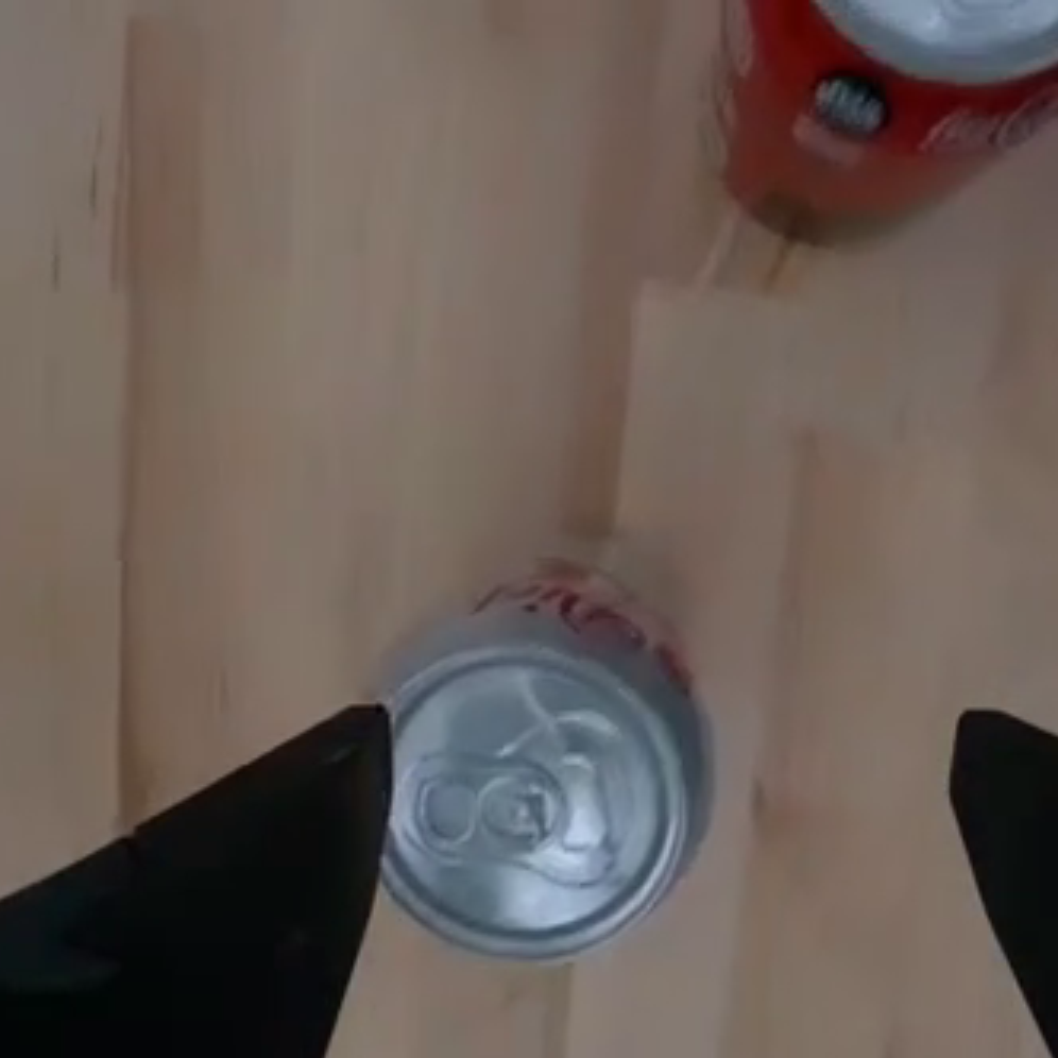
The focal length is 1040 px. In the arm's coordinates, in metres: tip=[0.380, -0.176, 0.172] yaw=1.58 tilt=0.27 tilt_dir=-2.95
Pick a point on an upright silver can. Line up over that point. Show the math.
Upright silver can: pixel (540, 807)
Spot straight below the gripper: (669, 670)
Error right in the picture ≈ -0.021 m
Error up in the picture ≈ -0.022 m
Picture right, in the arm's axes = (cos(yaw), sin(yaw)) = (cos(1.58), sin(1.58)) = (-0.009, 1.000)
Picture up, in the arm's axes = (-sin(yaw), cos(yaw)) = (-1.000, -0.009)
Move = error right * picture right + error up * picture up = -0.021 * (-0.009, 1.000) + (-0.022) * (-1.000, -0.009) = (0.022, -0.021) m
New position = tip + move = (0.380, -0.176) + (0.022, -0.021) = (0.402, -0.197) m
Distance to move = sqrt(0.022^2 + (-0.021)^2) = 0.030 m
Lined up to begin with (within 0.02 m)? 0.030 >= 0.02, so no
